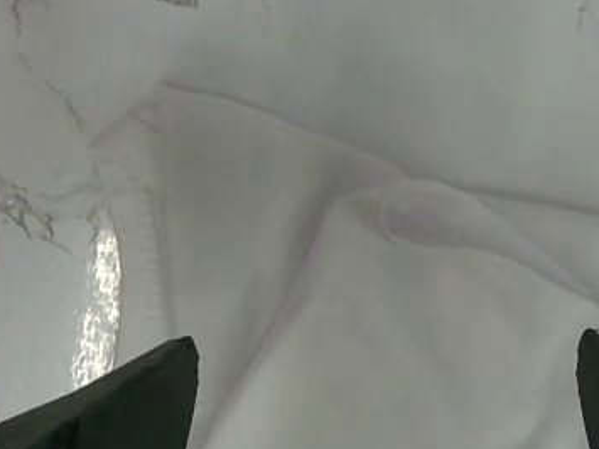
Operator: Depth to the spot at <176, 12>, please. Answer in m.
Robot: about 0.212m
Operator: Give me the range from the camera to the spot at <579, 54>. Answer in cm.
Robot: about 22.3cm
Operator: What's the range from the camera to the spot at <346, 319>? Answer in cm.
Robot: about 22.5cm
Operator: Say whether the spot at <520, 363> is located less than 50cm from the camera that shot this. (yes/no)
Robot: yes
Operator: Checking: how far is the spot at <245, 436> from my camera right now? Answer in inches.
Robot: about 8.9in
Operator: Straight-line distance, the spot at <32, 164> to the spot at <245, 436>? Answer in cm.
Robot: about 10.9cm
